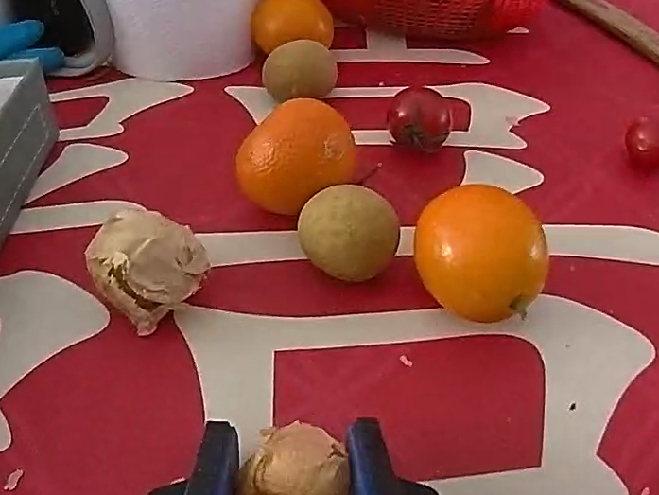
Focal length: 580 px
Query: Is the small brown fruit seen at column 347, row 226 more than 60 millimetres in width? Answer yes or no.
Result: no
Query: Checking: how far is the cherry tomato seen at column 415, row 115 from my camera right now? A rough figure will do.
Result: about 18 centimetres
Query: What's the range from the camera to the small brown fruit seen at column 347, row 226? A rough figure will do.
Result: about 15 centimetres
